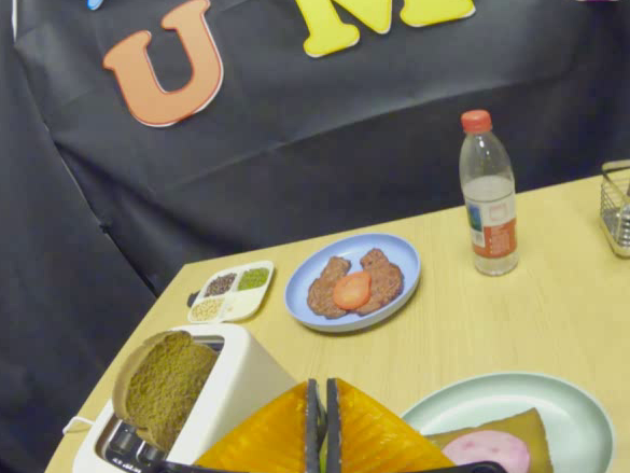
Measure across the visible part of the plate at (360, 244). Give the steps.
Actual size ≈ 20.7 cm
Edges: (288, 305), (419, 262)
Size in pixels = √((419 - 288)² + (305 - 262)²) = 138 px
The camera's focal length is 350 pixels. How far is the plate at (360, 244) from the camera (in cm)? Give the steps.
Distance = focal length × actual size / size in pixels = 350 × 20.7 / 138 = 52.5 cm
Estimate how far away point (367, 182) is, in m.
0.741
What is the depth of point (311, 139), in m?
0.709
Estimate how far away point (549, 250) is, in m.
0.416
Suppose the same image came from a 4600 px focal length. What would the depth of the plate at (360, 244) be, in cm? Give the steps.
Distance = focal length × actual size / size in pixels = 4600 × 20.7 / 138 = 690.0 cm
